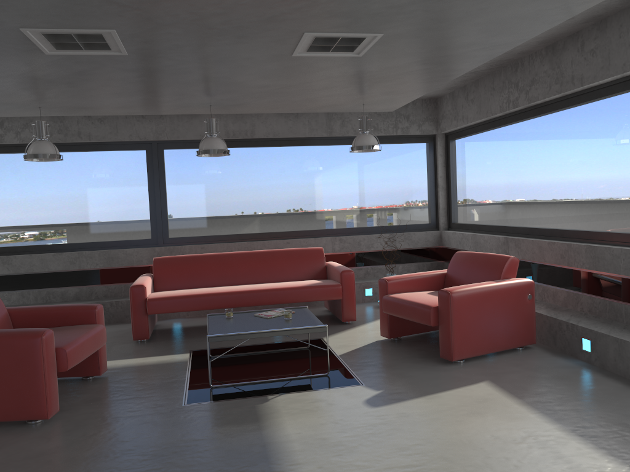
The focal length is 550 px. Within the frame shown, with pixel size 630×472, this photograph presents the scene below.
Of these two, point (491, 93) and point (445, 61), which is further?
point (491, 93)

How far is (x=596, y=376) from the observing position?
435cm

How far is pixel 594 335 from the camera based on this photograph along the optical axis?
4608 millimetres

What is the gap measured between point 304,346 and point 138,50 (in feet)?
10.7

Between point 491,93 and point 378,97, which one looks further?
point 491,93

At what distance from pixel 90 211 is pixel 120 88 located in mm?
3005

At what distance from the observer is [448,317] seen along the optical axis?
15.6 ft

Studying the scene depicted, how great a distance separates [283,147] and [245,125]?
66 centimetres

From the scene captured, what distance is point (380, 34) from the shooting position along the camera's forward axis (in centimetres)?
381

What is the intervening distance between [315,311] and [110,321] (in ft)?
9.03

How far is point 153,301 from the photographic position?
6.05 metres

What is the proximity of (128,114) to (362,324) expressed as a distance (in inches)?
148

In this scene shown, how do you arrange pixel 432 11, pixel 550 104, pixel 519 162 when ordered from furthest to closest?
1. pixel 519 162
2. pixel 550 104
3. pixel 432 11

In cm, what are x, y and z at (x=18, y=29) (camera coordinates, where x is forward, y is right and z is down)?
(338, -184, -128)

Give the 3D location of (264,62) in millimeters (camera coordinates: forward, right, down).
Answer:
(4447, -409, -1412)

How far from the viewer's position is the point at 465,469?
2956 mm

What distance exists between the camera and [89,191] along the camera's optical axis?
760 cm

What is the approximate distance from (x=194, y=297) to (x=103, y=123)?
3010 mm

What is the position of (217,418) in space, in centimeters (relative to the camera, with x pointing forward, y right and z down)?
(383, -68, 129)

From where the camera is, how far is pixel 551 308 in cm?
554

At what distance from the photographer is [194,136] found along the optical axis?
7688 millimetres

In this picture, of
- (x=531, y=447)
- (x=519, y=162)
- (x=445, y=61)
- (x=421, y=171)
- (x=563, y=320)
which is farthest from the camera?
(x=421, y=171)

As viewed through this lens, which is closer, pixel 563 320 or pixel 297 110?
pixel 563 320
